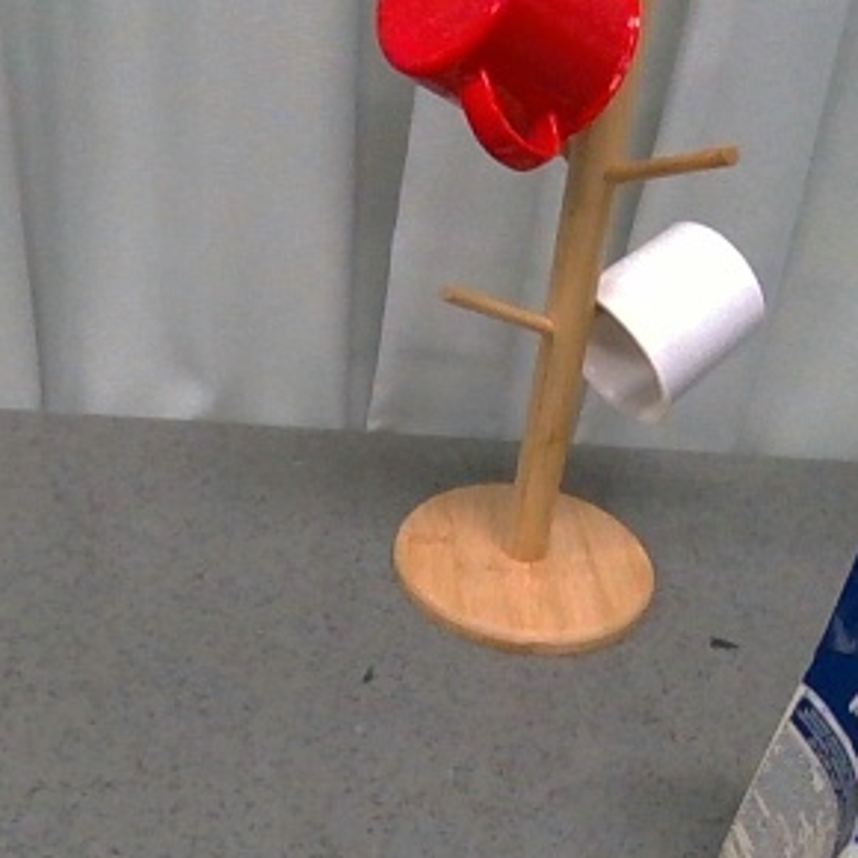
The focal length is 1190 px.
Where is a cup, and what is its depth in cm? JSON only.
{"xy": [679, 303], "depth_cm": 51.1}
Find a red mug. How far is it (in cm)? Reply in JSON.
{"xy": [513, 22], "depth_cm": 39.1}
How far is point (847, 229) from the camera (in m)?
0.642
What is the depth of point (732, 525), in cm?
65.2
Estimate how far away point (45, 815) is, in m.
0.452
